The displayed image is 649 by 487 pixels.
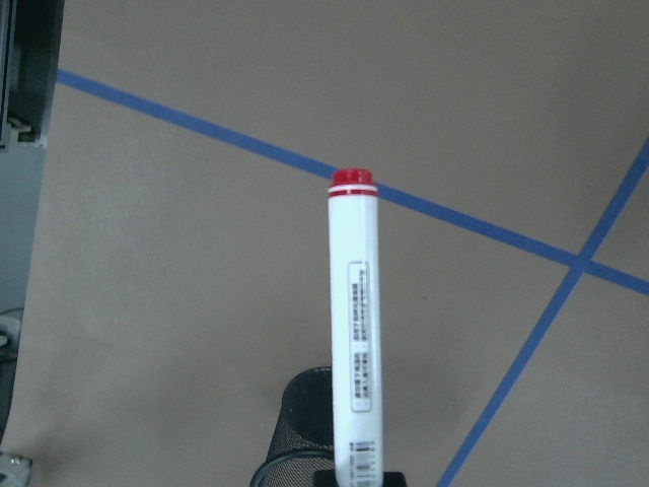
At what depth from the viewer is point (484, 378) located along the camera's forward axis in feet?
1.296

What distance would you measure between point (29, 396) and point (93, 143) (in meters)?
0.265

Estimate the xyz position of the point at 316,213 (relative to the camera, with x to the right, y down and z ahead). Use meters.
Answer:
(-0.006, -0.024, 0.357)

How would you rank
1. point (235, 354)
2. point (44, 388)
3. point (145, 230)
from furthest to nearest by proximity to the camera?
point (44, 388)
point (235, 354)
point (145, 230)

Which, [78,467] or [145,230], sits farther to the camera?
[78,467]

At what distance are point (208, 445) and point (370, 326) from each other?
384mm

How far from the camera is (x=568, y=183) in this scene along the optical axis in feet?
1.086

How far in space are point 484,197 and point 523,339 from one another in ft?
0.410

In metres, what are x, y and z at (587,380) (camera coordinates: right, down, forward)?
(0.217, 0.112, 0.386)

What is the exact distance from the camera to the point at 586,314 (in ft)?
1.200

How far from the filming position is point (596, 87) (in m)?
0.307

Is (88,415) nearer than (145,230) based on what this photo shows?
No

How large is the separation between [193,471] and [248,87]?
0.367 metres

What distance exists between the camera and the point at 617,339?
371 millimetres

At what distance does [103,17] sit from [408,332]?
32.3 cm

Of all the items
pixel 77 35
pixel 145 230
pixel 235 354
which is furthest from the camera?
pixel 235 354

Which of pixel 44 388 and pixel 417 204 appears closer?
pixel 417 204

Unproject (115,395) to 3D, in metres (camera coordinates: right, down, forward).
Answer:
(-0.195, 0.140, 0.439)

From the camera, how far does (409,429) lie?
420 millimetres

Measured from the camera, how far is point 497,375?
39.3cm

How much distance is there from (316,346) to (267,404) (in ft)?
0.257

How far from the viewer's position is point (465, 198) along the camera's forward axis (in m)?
0.342

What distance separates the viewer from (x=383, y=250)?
36.2 cm
